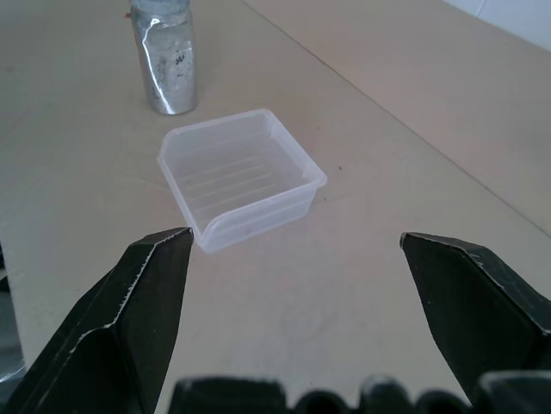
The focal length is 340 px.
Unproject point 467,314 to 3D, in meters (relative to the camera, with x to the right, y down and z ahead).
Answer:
(0.043, 0.023, 0.073)

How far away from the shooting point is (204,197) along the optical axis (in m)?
0.28

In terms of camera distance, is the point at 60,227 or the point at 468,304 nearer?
the point at 468,304

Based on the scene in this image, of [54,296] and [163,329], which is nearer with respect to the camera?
[163,329]

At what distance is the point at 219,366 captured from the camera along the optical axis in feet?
0.66

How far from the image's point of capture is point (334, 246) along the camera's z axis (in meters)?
0.27

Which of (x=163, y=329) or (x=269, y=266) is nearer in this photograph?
(x=163, y=329)

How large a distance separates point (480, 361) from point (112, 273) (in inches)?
3.09

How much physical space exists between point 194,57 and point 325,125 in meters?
0.15

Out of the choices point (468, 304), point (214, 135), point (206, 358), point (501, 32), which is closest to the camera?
point (468, 304)

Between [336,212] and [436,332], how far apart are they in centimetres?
20.8

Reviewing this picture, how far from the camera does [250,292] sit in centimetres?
23.5

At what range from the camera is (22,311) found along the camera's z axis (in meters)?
0.21

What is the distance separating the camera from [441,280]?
83 mm

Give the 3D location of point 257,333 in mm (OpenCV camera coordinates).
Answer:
(-8, 80, 217)

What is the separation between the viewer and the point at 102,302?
0.06 m

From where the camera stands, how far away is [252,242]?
26.2 centimetres

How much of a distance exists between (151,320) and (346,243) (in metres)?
0.22

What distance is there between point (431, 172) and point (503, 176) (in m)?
0.08

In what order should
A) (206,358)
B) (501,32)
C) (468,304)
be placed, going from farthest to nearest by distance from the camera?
1. (501,32)
2. (206,358)
3. (468,304)

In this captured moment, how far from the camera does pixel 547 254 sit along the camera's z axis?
0.28 m

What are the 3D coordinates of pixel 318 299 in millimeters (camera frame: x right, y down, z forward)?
(34, 64, 236)
